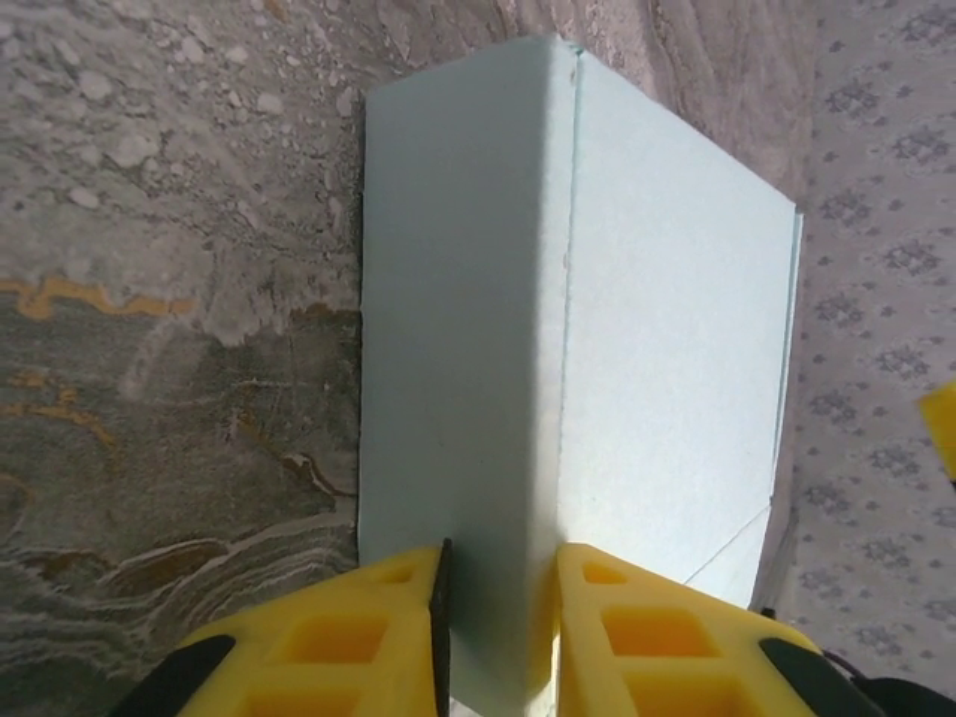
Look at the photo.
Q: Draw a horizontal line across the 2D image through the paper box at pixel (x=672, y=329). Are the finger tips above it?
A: no
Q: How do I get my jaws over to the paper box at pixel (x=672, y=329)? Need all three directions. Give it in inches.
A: right by 1.4 inches, up by 1.1 inches, forward by 1.5 inches
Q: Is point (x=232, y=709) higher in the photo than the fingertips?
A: no
